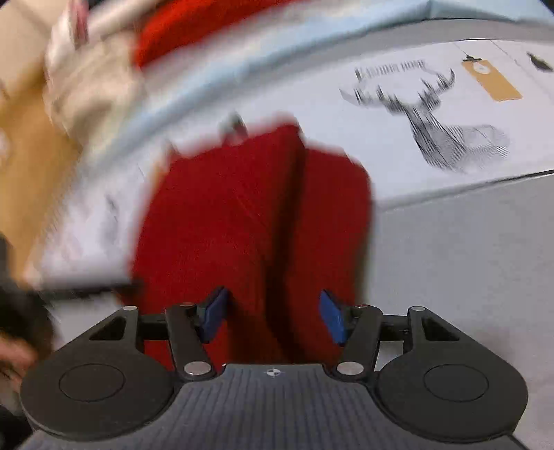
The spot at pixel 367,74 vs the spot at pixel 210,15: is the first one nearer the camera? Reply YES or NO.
YES.
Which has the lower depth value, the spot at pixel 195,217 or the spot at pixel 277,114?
spot at pixel 195,217
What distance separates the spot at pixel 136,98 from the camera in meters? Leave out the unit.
0.684
